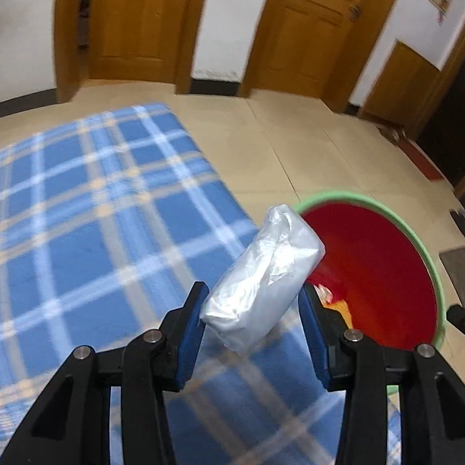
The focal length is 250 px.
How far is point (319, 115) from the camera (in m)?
1.83
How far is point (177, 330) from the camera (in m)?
0.08
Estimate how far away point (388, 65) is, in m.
1.61
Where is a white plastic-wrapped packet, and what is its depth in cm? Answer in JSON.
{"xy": [264, 277], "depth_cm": 10.1}
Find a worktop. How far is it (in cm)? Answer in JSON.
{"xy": [57, 240], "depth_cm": 15.6}
